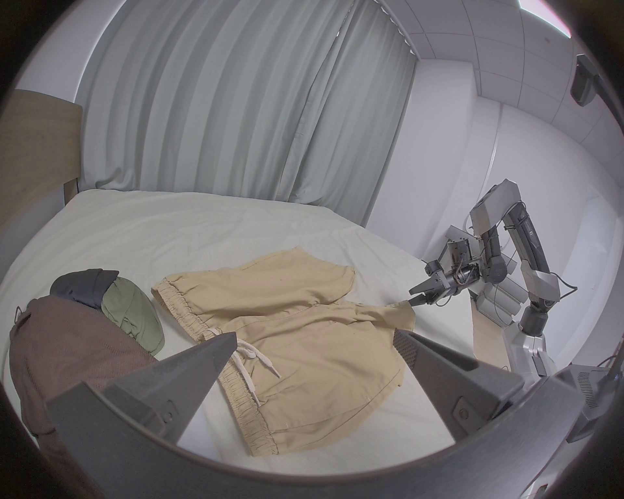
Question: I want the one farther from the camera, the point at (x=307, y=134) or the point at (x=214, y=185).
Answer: the point at (x=307, y=134)

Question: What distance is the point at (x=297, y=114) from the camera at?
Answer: 41.5 inches

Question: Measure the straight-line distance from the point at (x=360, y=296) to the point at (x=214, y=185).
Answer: 43.4 inches

